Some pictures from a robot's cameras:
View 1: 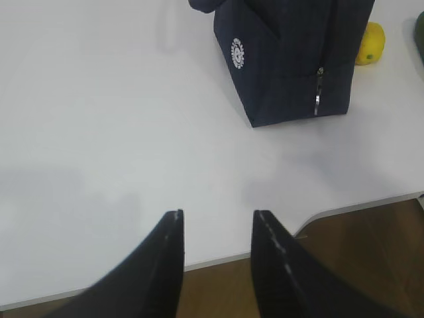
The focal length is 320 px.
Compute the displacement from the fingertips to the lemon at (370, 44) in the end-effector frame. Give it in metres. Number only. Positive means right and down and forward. (0.213, -0.046, 0.376)
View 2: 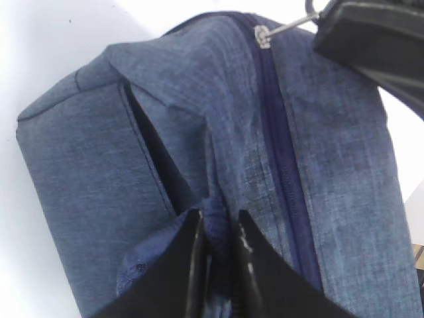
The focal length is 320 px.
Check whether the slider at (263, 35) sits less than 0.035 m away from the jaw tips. no
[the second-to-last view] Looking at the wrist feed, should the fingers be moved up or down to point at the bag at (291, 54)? up
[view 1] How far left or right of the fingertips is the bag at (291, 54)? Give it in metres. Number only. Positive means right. 0.074
